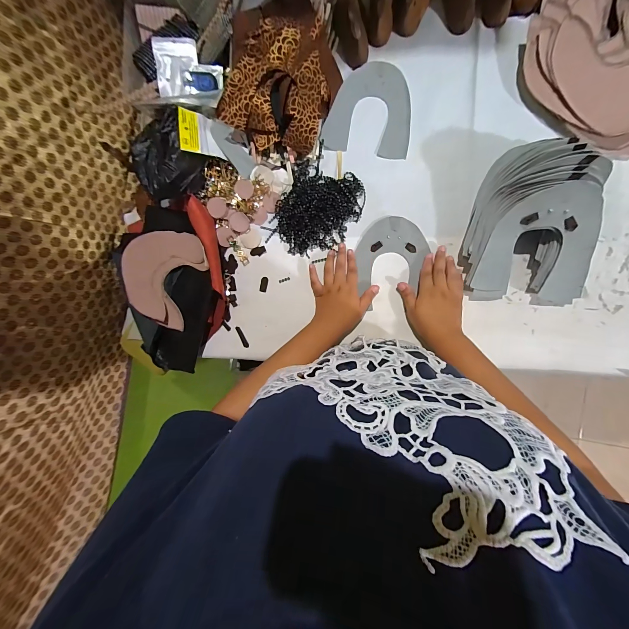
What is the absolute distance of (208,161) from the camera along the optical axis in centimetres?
49.3

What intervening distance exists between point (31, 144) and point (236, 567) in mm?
571

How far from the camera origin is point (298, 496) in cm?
15.5

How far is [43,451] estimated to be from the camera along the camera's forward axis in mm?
462

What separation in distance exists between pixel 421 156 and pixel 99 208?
1.924 feet

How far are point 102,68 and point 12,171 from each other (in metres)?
0.261

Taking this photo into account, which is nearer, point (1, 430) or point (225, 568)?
point (225, 568)

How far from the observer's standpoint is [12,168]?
1.217 feet

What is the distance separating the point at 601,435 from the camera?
110.2 cm

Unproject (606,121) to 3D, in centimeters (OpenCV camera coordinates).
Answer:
(42.5, -28.1, 40.1)

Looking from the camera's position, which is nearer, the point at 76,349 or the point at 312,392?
the point at 312,392

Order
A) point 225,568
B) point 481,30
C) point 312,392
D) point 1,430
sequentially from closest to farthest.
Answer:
1. point 225,568
2. point 312,392
3. point 1,430
4. point 481,30

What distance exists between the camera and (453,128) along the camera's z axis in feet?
1.527

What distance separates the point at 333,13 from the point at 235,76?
226 mm

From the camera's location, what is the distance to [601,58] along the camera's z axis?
1.274 feet

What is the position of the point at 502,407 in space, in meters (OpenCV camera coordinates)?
(0.138, 0.069, 0.202)

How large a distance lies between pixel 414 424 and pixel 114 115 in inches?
27.68

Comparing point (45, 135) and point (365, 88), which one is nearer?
point (45, 135)

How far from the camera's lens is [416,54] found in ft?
1.554

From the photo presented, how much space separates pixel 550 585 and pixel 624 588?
0.031 m

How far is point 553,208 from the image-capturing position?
363 millimetres

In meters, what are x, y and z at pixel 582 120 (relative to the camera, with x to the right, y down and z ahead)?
(0.400, -0.289, 0.410)

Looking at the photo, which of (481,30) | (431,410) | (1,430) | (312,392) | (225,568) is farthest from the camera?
(481,30)
